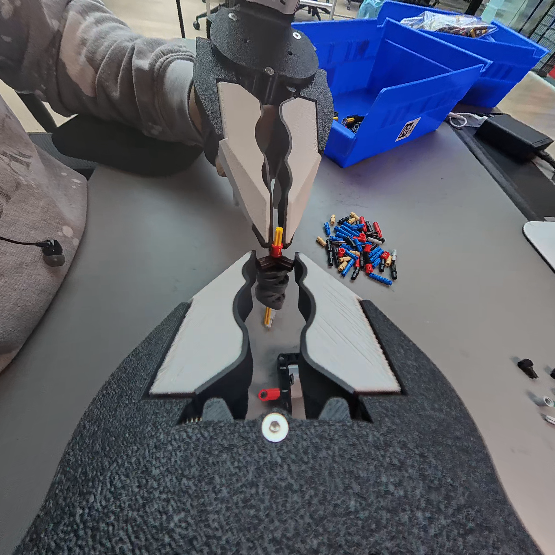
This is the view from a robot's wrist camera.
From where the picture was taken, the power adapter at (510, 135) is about 41.5 centimeters away.
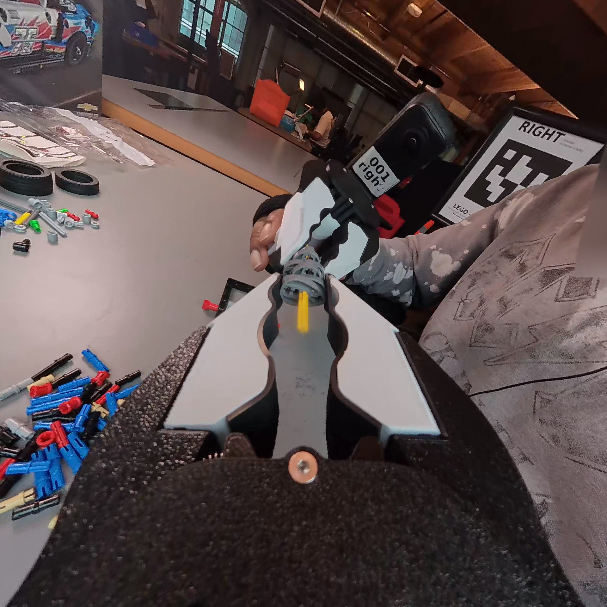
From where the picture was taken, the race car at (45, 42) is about 39.4 centimeters away.
